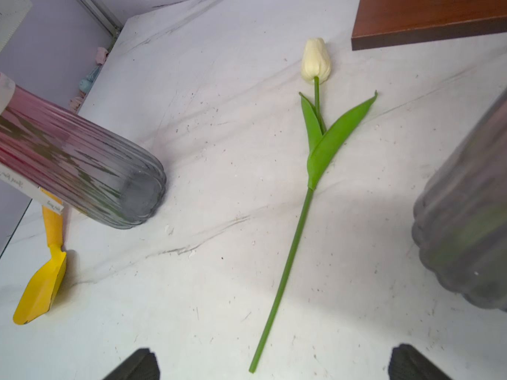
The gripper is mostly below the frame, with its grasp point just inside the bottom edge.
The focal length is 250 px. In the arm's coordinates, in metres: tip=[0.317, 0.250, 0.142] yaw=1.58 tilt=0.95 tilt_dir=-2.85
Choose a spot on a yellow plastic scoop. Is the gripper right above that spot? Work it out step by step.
Yellow plastic scoop: pixel (43, 284)
Where the gripper would land: (329, 350)
Offset right in the image: about -0.387 m
Offset up in the image: about 0.069 m
Image right, in the arm's axes = (cos(yaw), sin(yaw)) = (cos(1.58), sin(1.58)) = (-0.009, 1.000)
Image up, in the arm's axes = (-sin(yaw), cos(yaw)) = (-1.000, -0.009)
Move = offset right * image right + offset up * image up = -0.387 * (-0.009, 1.000) + 0.069 * (-1.000, -0.009) = (-0.066, -0.388) m
Goal = tip + move = (0.317, 0.250) + (-0.066, -0.388) = (0.251, -0.138) m
Distance to move = sqrt((-0.066)^2 + (-0.388)^2) = 0.394 m
Lined up (within 0.02 m)? 0.394 >= 0.02, so no
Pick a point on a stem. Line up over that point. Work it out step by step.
Stem: pixel (310, 192)
Where the gripper would land: (329, 350)
Offset right in the image: about -0.005 m
Offset up in the image: about 0.132 m
Image right, in the arm's axes = (cos(yaw), sin(yaw)) = (cos(1.58), sin(1.58)) = (-0.009, 1.000)
Image up, in the arm's axes = (-sin(yaw), cos(yaw)) = (-1.000, -0.009)
Move = offset right * image right + offset up * image up = -0.005 * (-0.009, 1.000) + 0.132 * (-1.000, -0.009) = (-0.132, -0.006) m
Goal = tip + move = (0.317, 0.250) + (-0.132, -0.006) = (0.185, 0.244) m
Distance to move = sqrt((-0.132)^2 + (-0.006)^2) = 0.132 m
Lined up before the move (within 0.02 m)? 0.132 >= 0.02, so no
